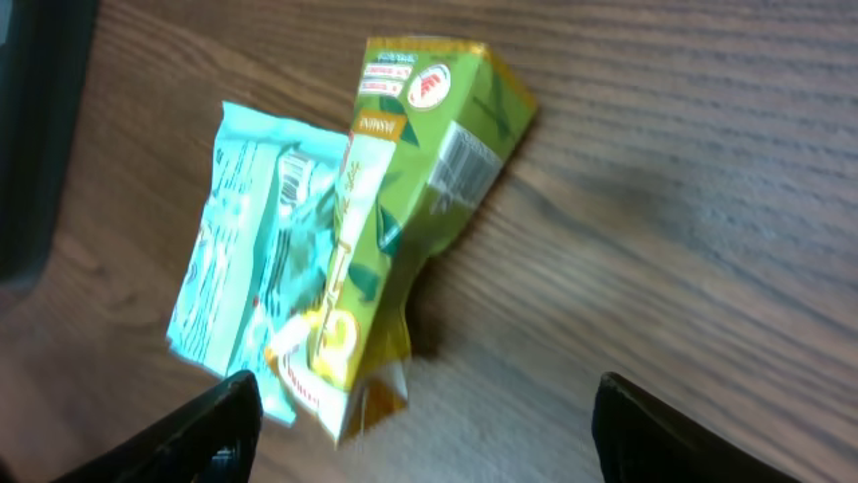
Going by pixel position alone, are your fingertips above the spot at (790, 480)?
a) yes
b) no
a
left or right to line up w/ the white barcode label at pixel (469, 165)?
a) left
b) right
b
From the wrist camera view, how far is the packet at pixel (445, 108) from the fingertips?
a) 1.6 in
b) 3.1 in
b
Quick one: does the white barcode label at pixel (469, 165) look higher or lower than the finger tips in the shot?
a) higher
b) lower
a
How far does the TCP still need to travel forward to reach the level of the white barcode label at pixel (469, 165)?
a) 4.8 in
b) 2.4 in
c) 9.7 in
b
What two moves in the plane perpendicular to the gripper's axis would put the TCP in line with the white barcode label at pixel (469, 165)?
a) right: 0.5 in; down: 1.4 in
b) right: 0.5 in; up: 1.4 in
b
